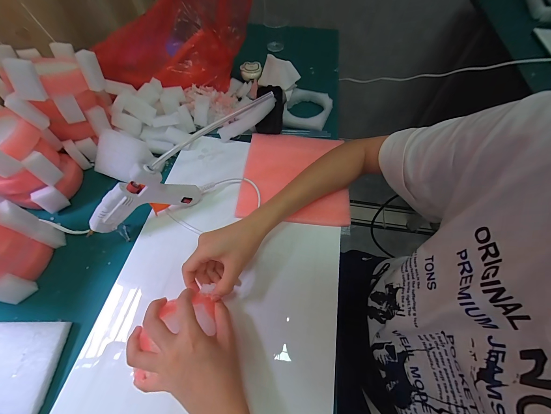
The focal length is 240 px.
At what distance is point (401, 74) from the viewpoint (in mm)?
1133

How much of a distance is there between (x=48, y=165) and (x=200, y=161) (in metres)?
0.211

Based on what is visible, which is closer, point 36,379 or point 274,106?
point 36,379

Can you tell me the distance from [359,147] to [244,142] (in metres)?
0.207

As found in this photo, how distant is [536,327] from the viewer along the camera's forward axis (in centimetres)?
18.9

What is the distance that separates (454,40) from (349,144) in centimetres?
111.8

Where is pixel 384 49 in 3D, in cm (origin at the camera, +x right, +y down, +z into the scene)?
(47.4, -68.7, 103.7)

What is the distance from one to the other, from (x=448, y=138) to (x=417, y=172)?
4.6 centimetres

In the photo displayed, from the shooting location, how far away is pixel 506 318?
21.3 cm

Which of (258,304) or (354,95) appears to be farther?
(354,95)

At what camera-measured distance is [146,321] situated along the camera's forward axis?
0.747 feet

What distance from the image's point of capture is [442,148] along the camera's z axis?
0.251m

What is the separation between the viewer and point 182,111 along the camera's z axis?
0.434 m

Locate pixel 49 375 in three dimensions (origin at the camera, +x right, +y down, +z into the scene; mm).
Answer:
(-256, 190, 267)

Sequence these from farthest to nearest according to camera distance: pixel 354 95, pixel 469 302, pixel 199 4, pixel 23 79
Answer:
pixel 354 95 > pixel 199 4 > pixel 23 79 > pixel 469 302

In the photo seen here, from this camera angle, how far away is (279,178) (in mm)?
398

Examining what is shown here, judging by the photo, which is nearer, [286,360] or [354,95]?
[286,360]

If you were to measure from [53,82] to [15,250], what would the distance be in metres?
0.227

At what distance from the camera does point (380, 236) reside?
1177 mm

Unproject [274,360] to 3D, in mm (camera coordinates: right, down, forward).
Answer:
(-1, 185, 286)

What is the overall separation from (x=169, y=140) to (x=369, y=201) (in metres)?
1.075

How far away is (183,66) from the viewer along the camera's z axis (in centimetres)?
44.7

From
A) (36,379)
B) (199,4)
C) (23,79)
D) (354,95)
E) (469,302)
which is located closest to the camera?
(469,302)
